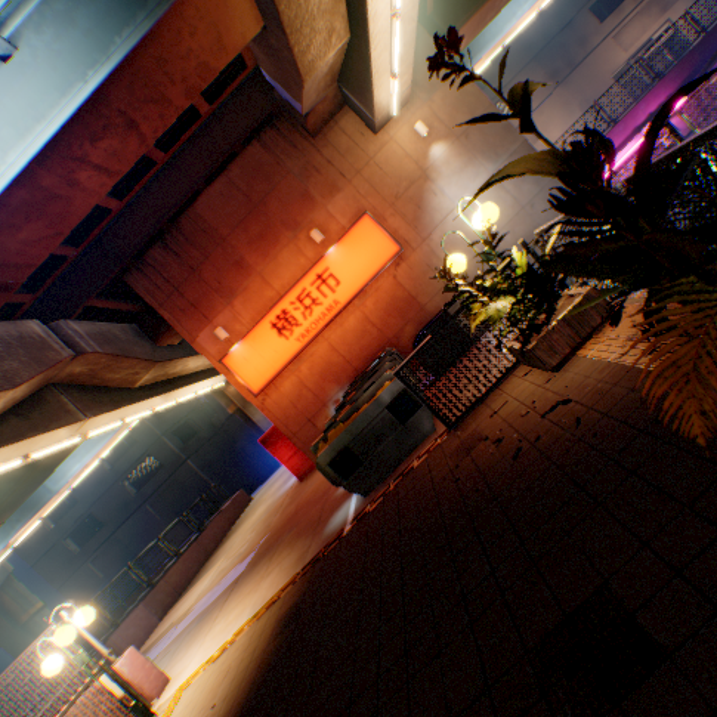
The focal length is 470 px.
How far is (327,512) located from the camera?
30.5ft

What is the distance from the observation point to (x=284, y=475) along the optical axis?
23801mm

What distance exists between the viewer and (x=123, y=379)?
17777mm

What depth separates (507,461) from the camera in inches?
180

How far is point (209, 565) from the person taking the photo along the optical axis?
61.1 feet

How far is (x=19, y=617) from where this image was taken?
32148 mm

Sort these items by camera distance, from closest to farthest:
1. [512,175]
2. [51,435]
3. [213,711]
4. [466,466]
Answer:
[512,175] → [466,466] → [213,711] → [51,435]

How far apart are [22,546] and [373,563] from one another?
1984 inches

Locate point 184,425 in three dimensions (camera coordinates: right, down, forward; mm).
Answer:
(-15549, 6003, 43868)

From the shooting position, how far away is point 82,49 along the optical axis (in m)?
7.78

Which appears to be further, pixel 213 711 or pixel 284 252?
pixel 284 252

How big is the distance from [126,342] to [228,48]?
11621mm

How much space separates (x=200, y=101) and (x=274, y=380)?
8.15m

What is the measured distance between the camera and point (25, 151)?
314 inches

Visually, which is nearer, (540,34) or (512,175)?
(512,175)

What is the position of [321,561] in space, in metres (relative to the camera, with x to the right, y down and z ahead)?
(-0.52, 2.99, 7.02)

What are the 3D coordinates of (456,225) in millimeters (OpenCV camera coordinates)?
(3180, -4273, 15020)

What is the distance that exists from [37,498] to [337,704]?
28.6 m

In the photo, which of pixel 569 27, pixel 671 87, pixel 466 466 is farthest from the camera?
pixel 569 27

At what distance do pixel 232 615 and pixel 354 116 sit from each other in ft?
45.8

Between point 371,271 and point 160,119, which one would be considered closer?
point 160,119

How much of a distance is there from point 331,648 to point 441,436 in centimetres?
334

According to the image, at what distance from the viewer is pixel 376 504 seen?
7034 mm
